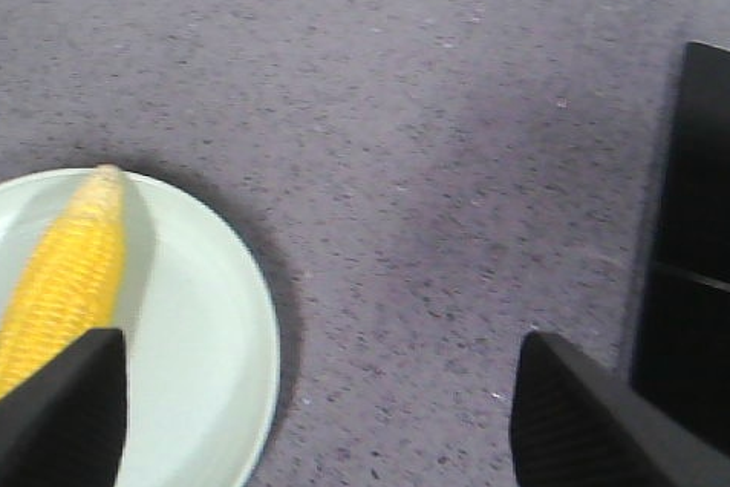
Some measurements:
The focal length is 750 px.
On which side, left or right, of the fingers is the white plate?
The answer is left.
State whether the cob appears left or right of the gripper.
Looks like left.
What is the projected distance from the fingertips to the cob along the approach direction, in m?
Looks like 0.199 m.
